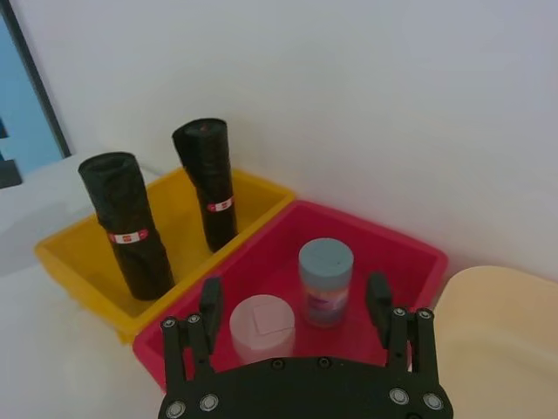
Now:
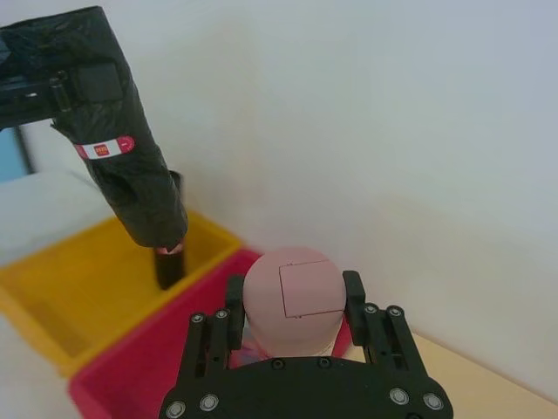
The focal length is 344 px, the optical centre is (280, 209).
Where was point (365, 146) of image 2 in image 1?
[444, 43]
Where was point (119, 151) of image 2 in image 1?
moved
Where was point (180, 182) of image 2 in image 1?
[224, 127]
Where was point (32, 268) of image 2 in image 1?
[81, 236]
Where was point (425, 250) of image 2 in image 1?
[528, 164]
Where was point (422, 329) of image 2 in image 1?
[521, 264]
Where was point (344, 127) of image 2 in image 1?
[415, 25]
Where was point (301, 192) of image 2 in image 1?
[361, 121]
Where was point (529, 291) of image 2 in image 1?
out of view
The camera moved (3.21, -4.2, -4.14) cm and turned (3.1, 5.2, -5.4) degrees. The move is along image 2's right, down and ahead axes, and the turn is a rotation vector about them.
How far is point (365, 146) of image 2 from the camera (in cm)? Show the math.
Match in image 1: (444, 43)
Lens distortion: small
Corrected for the turn = (444, 43) rotated by (-3.1, -5.2, 5.4) degrees = (417, 85)
Parallax in y = 85 - 146 = -61 px
Pixels from centre = 85 - 209 = -124 px
Depth = (focal length * move down - pixels from centre * move ahead) / parallax = (344 * (-4.2) - (-124) * (-4.14)) / (-61) = (-1444.8 - 513.36) / (-61) = -1958.16 / (-61) = 32.1 cm
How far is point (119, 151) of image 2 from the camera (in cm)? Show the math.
Match in image 1: it moved, so can't triangulate
Estimated depth: about 20.2 cm
